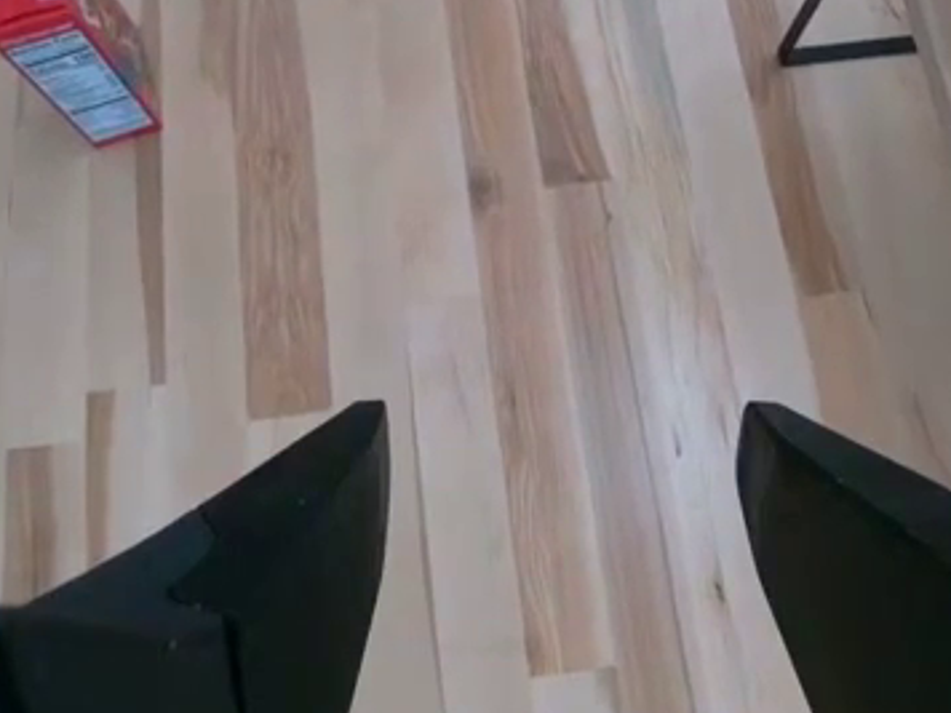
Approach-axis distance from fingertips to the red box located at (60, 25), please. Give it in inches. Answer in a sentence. Along the tool axis, the red box located at (60, 25) sits beyond the tool tip by 13.1 in.
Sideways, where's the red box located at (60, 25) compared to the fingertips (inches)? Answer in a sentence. The horizontal offset in the image from the tool tip to the red box located at (60, 25) is 8.5 in left.
